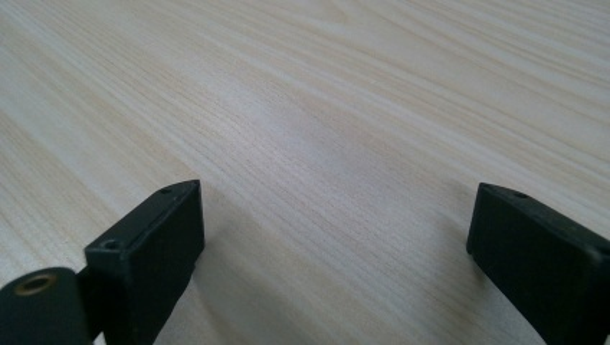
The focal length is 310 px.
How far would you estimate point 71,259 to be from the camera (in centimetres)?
10.0

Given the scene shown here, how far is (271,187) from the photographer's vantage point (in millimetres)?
112

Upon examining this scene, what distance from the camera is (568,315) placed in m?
0.057

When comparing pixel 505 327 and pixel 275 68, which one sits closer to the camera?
pixel 505 327

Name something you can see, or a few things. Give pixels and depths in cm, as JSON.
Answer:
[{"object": "matt wood-grain counter", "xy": [324, 86], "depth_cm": 13.4}]

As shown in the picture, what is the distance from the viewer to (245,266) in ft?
0.326

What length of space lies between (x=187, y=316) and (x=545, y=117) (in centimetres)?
15.1

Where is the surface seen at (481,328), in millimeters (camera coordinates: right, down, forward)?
(52, 46, 91)

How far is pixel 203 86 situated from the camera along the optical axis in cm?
13.4

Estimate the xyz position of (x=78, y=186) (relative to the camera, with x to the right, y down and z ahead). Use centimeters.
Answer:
(-8.2, 0.5, 11.3)

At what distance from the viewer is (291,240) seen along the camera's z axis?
0.338 feet

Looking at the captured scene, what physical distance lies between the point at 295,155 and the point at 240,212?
0.029 meters

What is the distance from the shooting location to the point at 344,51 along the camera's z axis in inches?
5.68

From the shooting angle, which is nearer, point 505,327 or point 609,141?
point 505,327

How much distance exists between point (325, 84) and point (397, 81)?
31 mm

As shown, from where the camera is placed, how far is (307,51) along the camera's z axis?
0.144 metres

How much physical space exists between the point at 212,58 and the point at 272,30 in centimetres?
3.2
